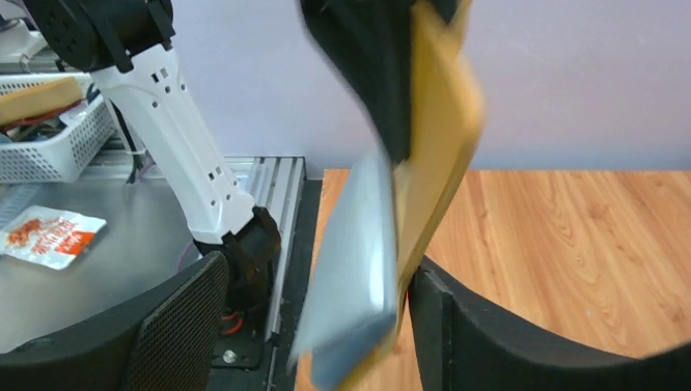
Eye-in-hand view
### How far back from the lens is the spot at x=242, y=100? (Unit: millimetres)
744 millimetres.

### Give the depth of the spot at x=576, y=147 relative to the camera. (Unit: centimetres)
77.6 centimetres.

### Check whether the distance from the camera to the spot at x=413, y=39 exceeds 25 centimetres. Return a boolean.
False

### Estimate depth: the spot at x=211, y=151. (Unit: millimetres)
443 millimetres.

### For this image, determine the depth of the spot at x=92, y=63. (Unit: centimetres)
35.0 centimetres.

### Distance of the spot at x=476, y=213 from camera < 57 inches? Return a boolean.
True

